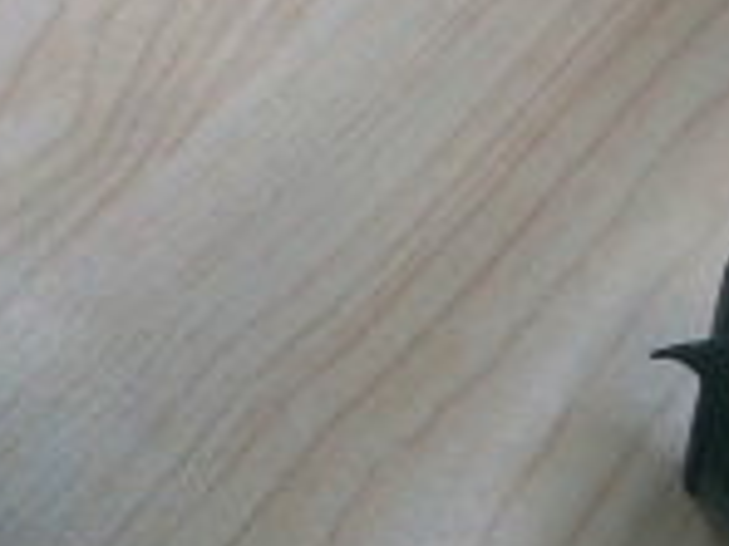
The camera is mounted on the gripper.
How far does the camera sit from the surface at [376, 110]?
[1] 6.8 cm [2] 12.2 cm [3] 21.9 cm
[2]
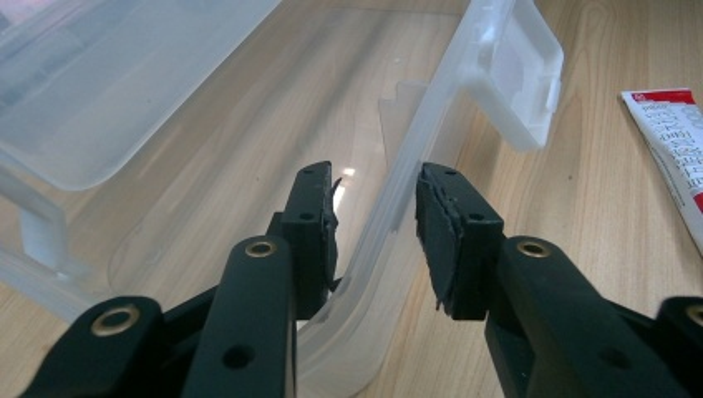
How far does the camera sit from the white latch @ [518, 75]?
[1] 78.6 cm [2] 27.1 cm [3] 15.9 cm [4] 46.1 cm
[3]
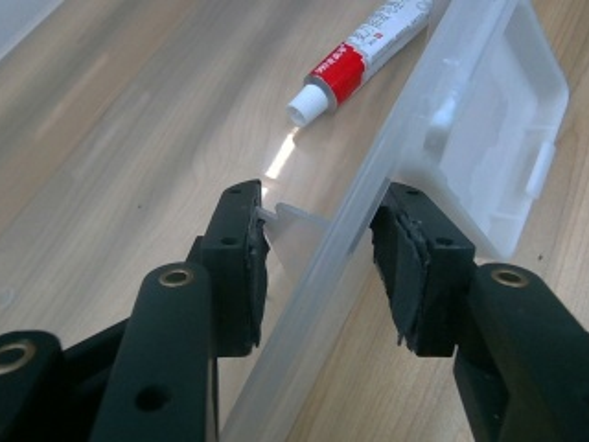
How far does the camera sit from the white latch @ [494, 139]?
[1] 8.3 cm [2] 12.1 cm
[2]
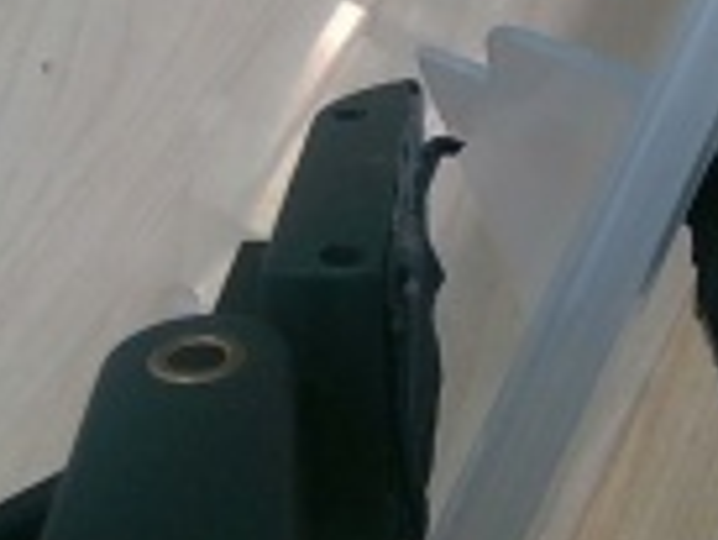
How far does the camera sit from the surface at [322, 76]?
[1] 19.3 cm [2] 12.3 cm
[1]
